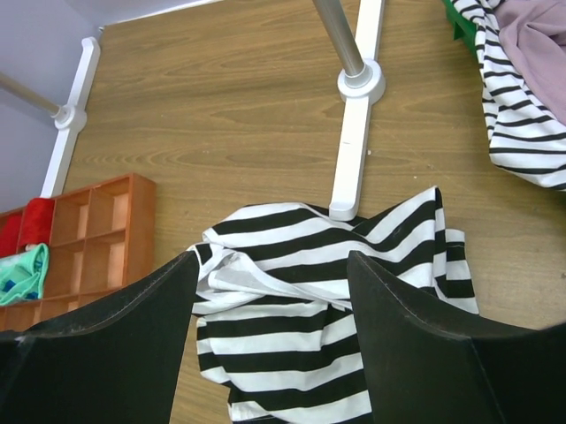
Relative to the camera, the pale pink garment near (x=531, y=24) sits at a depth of 32.7 cm.
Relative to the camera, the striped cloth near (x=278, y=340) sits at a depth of 36.5 cm.
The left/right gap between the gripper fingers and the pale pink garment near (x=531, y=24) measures 24.3 cm right.
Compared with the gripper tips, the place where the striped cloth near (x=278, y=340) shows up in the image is lower.
